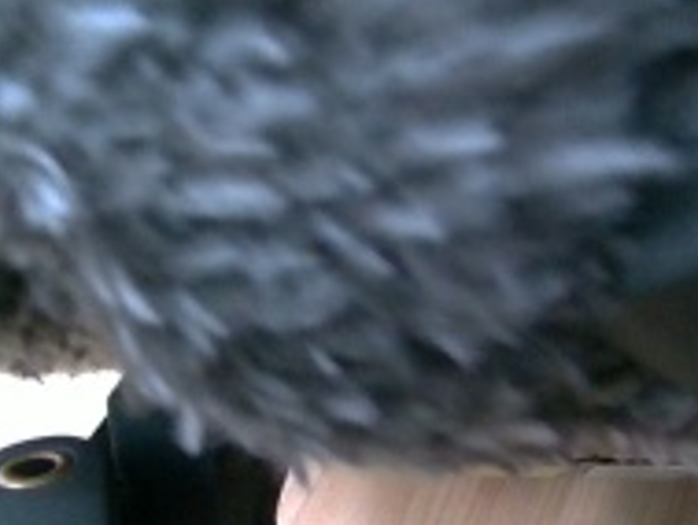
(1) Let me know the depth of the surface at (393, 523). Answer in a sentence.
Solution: From where the picture was taken, the surface at (393, 523) is about 151 mm away.
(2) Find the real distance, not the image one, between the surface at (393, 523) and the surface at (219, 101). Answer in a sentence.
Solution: Going straight from the surface at (393, 523) to the surface at (219, 101) covers 118 mm.
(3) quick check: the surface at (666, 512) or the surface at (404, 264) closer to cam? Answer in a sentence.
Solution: For the surface at (666, 512) versus the surface at (404, 264), closer to the camera is the surface at (404, 264).
